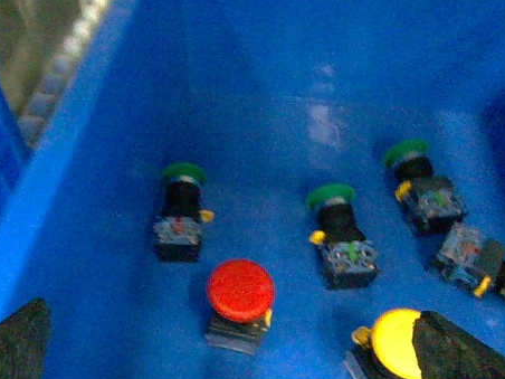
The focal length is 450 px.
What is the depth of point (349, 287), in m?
0.33
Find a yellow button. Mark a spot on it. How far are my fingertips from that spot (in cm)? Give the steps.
Where the fingertips would meet: pixel (228, 314), depth ≈ 10.2 cm
Yellow button: pixel (393, 328), depth ≈ 24.9 cm
Forward = object depth − fingertip depth = 24.9 − 10.2 = 14.7 cm
Right of the fingertips ≈ 10.6 cm
Down from the fingertips ≈ 3.9 cm
Straight-line distance = √(forward² + right² + down²) = √(14.7² + 10.6² + 3.9²) = 18.5 cm
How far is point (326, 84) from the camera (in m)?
0.45
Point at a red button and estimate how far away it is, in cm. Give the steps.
Location: (241, 291)
Opposite edges: (208, 291), (274, 291)
Size in pixels = 274 − 208 = 66 px
True size ≈ 4.1 cm
Distance from the camera = focal length × true size ÷ size in pixels = 450 × 4.1 ÷ 66 = 28.0 cm
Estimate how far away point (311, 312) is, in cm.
32.5
